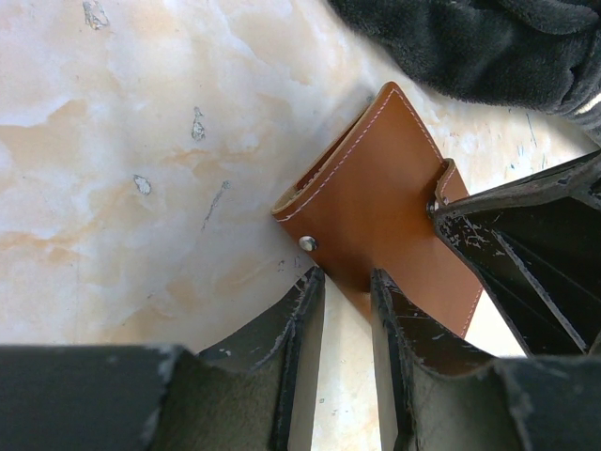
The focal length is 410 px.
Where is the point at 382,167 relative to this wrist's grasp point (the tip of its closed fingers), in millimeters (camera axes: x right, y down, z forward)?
(16, -41, 5)

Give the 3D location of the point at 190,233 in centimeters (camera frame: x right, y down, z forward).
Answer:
(-3.3, 0.2, 12.9)

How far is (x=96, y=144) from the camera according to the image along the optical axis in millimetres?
116

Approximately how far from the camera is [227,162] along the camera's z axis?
137mm

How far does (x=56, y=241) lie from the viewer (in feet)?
0.36

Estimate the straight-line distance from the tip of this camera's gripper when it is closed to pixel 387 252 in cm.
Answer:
2.1

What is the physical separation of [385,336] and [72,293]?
0.08m

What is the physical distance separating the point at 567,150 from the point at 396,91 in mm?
208

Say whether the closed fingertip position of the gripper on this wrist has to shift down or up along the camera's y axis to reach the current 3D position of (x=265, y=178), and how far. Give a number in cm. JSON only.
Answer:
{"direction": "up", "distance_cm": 3.6}

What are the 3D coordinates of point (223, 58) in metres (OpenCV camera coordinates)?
(-0.025, -0.055, 0.137)

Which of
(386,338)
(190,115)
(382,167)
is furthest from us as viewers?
(382,167)

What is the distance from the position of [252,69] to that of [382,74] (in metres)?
0.07

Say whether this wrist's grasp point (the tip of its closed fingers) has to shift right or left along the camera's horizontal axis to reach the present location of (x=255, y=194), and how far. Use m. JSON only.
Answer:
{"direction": "left", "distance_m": 0.031}

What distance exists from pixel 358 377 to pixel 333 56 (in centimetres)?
13.1

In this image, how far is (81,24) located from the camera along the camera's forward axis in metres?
0.12

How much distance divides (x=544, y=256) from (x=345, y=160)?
0.234 feet

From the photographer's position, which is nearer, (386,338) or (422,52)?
(386,338)

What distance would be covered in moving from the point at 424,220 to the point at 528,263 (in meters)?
0.06

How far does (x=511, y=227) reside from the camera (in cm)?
11.7

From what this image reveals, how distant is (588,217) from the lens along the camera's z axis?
0.283 feet

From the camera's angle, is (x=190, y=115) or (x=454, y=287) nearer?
(x=190, y=115)

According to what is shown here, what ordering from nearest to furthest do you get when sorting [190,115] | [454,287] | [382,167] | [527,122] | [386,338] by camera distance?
[386,338] < [190,115] < [382,167] < [454,287] < [527,122]

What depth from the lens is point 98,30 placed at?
4.60 inches

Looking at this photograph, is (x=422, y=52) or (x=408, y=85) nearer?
(x=422, y=52)

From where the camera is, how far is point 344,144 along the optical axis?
0.474ft

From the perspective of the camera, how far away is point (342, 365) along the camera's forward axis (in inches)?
6.31

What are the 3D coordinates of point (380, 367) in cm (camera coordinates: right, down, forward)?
(2.4, 4.3, 12.0)
